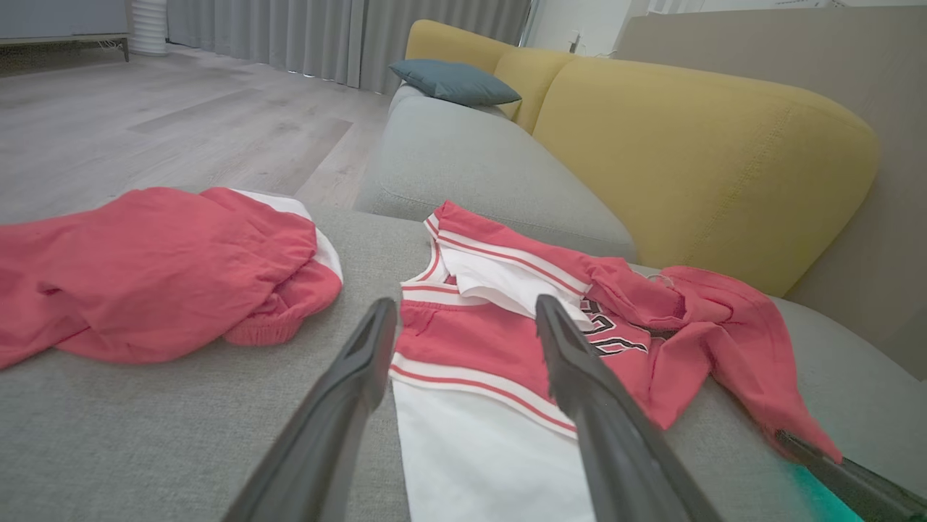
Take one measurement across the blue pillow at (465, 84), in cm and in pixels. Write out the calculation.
Actual size ≈ 64.8 cm
Endpoints: (389, 65), (520, 98)
Size in the image = √((520 − 389)² + (98 − 65)²) = 135 px
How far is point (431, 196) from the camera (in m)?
0.610
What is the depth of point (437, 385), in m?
0.225
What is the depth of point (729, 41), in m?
1.004
